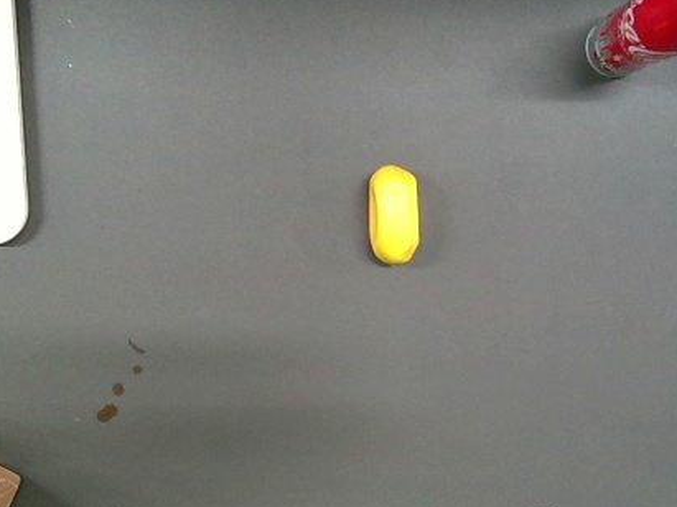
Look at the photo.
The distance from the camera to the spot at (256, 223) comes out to 572 mm.
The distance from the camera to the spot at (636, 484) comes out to 583 mm.
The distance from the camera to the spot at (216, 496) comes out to 606 mm.
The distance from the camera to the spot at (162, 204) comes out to 574 mm.
